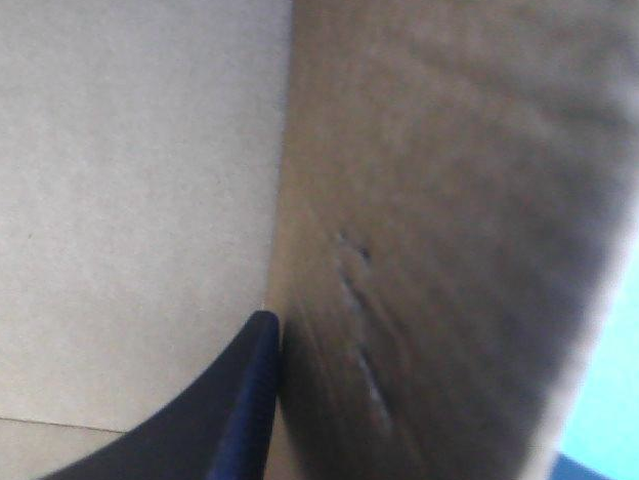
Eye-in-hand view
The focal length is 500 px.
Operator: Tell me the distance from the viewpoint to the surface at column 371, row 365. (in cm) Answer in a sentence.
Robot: The distance from the camera to the surface at column 371, row 365 is 8.2 cm.
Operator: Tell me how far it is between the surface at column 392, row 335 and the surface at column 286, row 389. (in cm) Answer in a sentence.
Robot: From the surface at column 392, row 335 to the surface at column 286, row 389 it is 5.0 cm.
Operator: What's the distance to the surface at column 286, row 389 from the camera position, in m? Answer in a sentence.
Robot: The camera is separated from the surface at column 286, row 389 by 0.120 m.
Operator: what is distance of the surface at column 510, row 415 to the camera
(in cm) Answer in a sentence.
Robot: The surface at column 510, row 415 has a depth from the camera of 6.5 cm.
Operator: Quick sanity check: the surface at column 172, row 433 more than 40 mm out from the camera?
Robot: Yes
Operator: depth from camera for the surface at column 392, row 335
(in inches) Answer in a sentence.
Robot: The surface at column 392, row 335 appears at a camera distance of 3.1 in.
